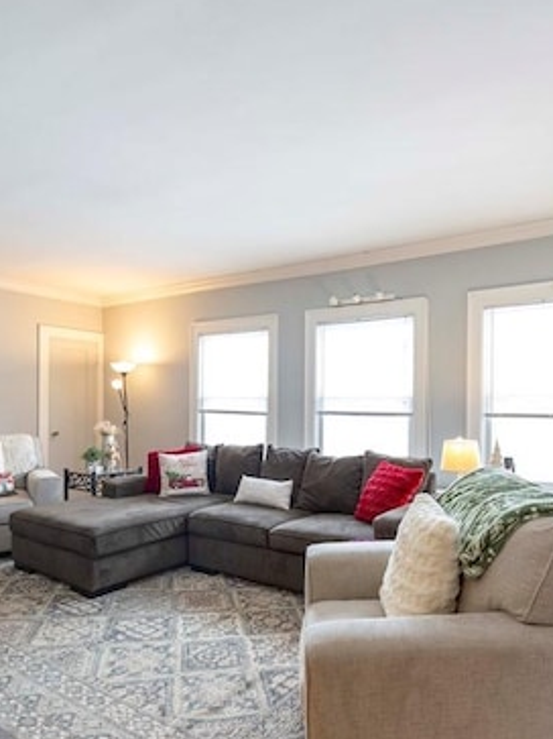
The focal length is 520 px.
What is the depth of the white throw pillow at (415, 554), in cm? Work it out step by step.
Edges: (420, 493), (420, 615)
Actual size ≈ 38.1 cm
Size in pixels = 615 - 493 = 122 px
Distance from the camera = focal length × actual size / size in pixels = 520 × 38.1 / 122 = 162.4 cm
